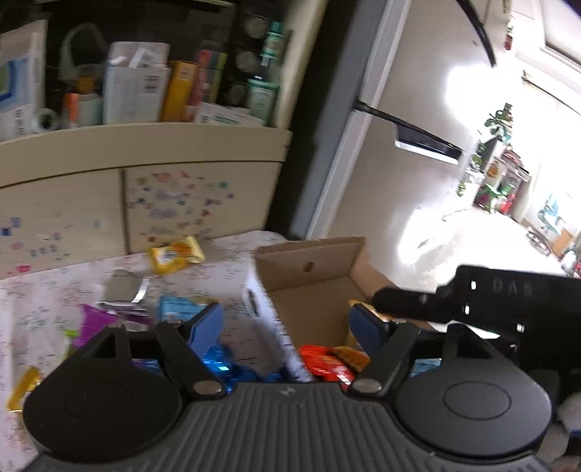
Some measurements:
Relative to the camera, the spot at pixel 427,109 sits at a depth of 43.1 cm.
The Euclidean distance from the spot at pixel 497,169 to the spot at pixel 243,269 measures 382.0 cm.
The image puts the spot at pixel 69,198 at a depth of 27.0 cm.
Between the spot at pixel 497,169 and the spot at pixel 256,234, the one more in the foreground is the spot at pixel 256,234.
